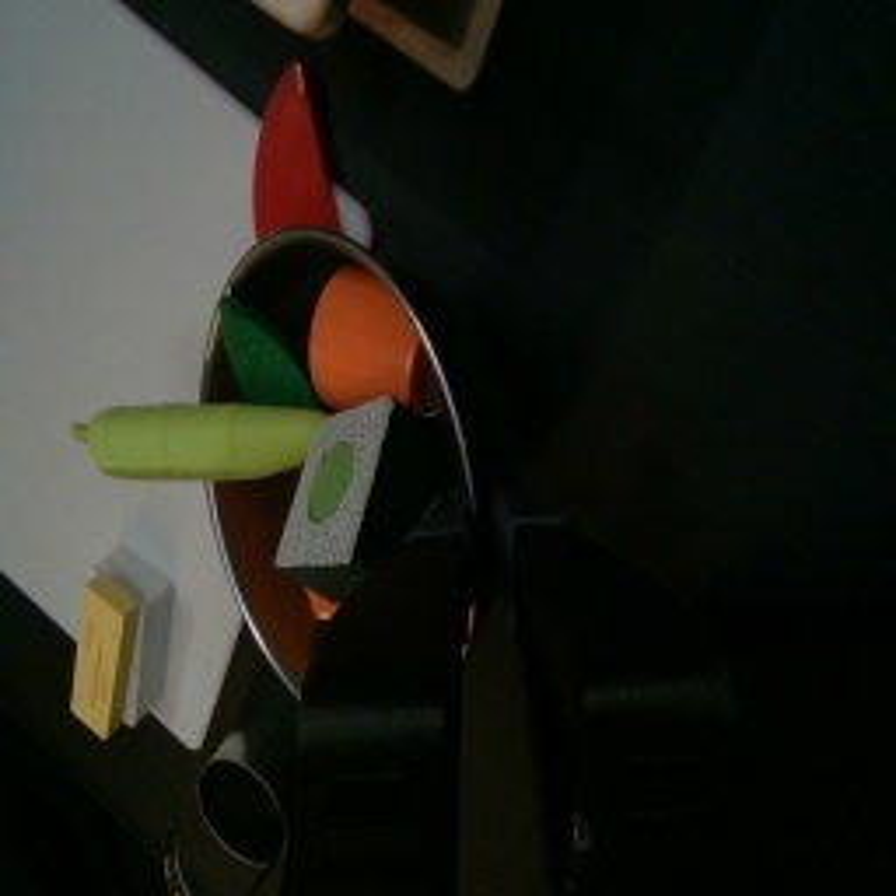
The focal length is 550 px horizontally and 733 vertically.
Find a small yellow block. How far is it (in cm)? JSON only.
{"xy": [110, 614], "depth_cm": 24.7}
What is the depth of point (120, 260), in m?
0.228
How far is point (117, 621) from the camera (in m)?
0.246
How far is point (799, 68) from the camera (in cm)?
14.4
